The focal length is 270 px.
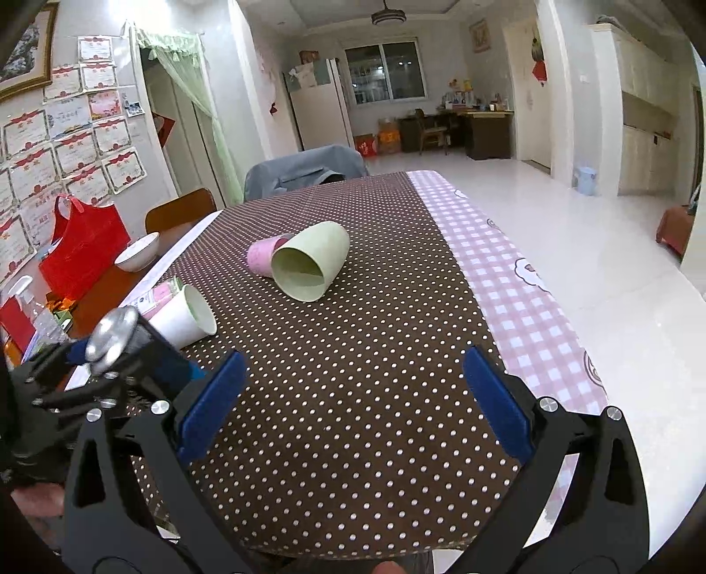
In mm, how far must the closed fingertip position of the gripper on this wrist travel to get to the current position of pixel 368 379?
118

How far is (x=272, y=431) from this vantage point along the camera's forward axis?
19.9 cm

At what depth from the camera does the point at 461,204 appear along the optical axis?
500 mm

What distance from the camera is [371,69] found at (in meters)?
3.90

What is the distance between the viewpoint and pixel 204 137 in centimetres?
196.1

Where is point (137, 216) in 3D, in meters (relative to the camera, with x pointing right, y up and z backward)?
(-1.162, 0.300, -1.098)

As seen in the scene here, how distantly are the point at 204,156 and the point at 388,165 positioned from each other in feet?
8.46

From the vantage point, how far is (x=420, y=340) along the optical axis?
254 millimetres

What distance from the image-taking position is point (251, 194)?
1.02 metres

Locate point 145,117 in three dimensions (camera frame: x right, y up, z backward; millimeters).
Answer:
(-1261, 942, -1082)

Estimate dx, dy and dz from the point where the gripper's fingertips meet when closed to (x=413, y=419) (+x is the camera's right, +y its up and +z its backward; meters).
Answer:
(0.046, -0.079, -0.059)

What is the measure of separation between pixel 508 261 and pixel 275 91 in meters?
3.28

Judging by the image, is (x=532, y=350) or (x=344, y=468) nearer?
(x=344, y=468)

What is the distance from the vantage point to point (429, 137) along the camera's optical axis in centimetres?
405.4

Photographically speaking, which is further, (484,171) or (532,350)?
(484,171)

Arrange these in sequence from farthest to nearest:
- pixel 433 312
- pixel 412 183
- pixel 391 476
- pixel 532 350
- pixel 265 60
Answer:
pixel 265 60 > pixel 412 183 > pixel 433 312 > pixel 532 350 > pixel 391 476

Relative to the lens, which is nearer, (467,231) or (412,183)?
(467,231)

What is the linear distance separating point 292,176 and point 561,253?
164.0 centimetres

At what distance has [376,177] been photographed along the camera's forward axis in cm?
74.8

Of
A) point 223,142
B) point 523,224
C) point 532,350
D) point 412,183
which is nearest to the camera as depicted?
point 532,350

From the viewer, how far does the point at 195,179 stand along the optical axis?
210.8 cm

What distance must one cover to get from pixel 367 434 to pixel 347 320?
136mm

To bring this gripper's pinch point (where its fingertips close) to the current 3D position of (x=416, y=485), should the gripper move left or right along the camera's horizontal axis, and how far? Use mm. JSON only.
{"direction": "right", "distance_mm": 42}

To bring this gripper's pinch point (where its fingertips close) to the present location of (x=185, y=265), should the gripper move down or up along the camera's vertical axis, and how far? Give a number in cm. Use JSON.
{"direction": "up", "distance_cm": 5.2}

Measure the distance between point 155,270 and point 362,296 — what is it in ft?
1.79

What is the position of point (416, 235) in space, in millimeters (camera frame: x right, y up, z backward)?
(99, 58, -420)

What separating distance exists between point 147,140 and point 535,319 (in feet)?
6.17
